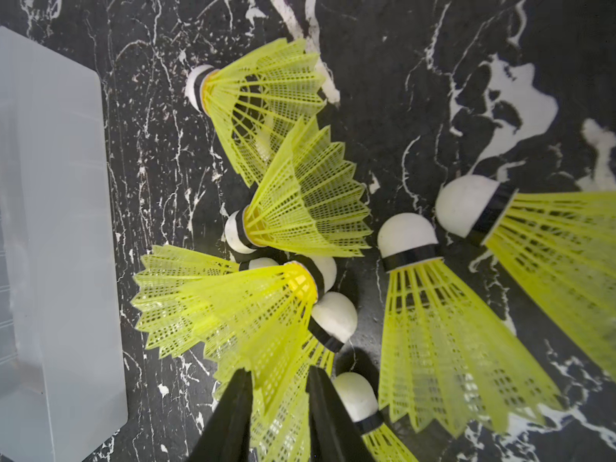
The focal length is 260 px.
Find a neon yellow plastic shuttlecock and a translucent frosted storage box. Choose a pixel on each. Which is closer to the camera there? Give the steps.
Neon yellow plastic shuttlecock: at (272, 100), depth ≈ 15.8 cm
Translucent frosted storage box: at (18, 255), depth ≈ 27.3 cm
Comparison: 15.8 < 27.3
Closer to the camera: neon yellow plastic shuttlecock
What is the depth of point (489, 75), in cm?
12.1
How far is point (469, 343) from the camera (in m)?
0.096
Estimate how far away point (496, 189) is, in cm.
10.4
